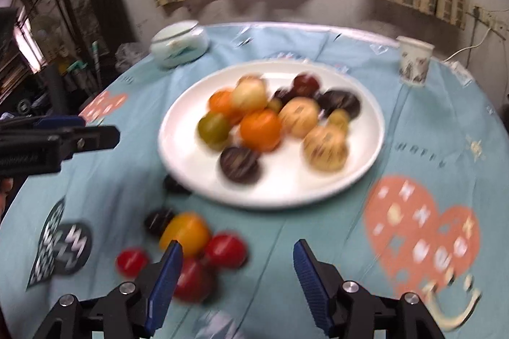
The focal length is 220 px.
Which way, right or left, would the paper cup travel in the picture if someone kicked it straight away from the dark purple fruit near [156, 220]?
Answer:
Right.
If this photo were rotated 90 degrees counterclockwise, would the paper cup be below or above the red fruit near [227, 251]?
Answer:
Above.
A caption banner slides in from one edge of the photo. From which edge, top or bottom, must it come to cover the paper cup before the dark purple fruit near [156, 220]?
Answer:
Top.
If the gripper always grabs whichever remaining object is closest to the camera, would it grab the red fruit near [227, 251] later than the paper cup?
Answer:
No.
